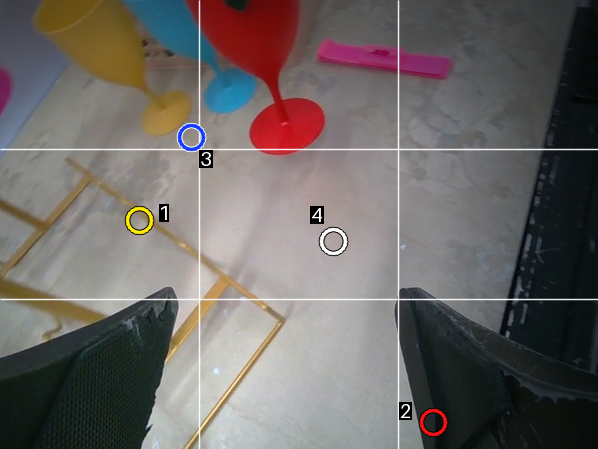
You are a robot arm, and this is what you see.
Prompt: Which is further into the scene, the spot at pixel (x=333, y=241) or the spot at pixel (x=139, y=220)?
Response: spot at pixel (x=139, y=220)

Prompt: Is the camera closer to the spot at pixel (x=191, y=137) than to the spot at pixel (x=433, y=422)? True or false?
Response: false

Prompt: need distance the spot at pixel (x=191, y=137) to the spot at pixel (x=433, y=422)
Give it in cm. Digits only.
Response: 46.6

